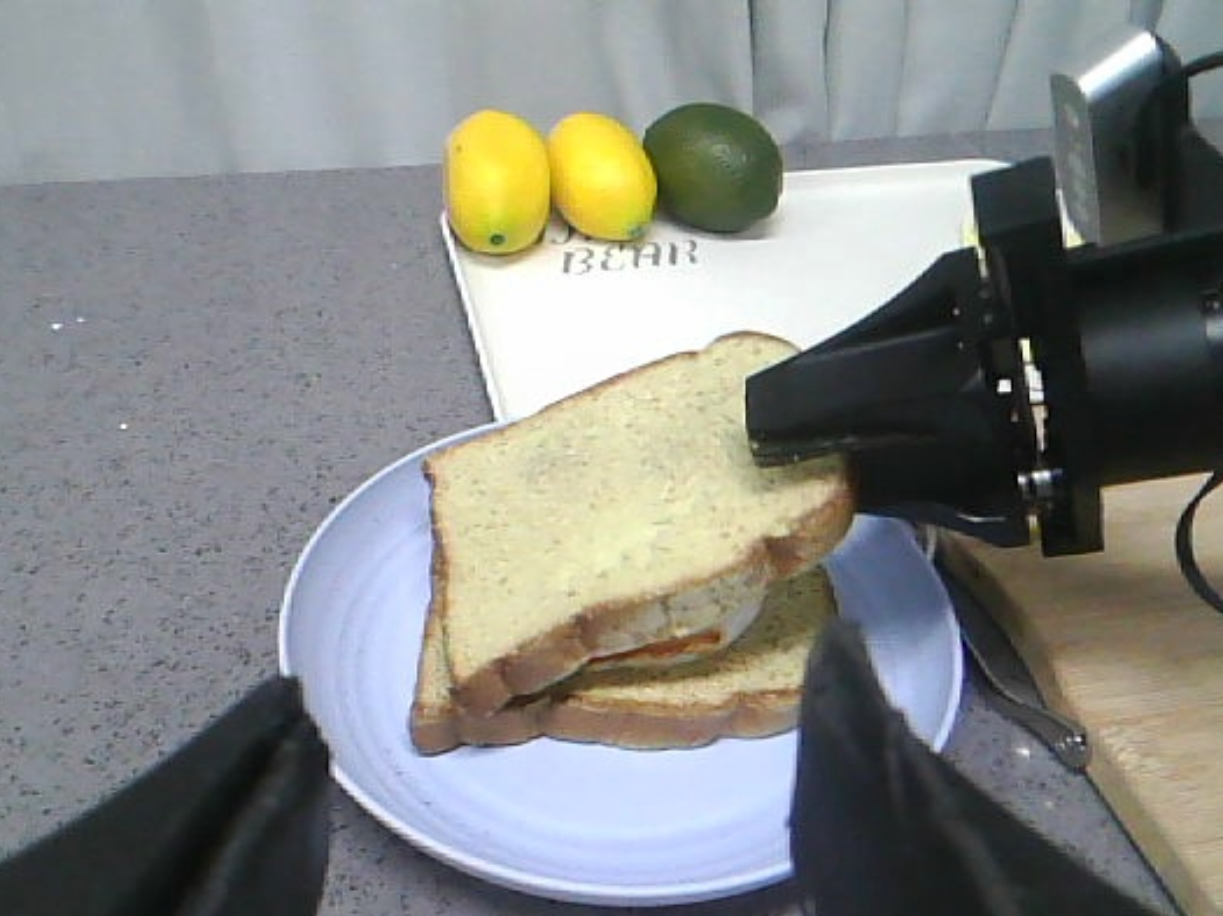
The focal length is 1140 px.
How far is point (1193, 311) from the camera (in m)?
0.28
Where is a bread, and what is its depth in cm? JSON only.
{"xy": [618, 499], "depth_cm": 35.8}
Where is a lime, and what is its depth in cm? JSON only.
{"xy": [711, 164], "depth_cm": 63.4}
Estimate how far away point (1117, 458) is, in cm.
29.4
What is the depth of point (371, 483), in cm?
43.1
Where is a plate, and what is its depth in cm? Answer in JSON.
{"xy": [585, 837], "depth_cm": 34.5}
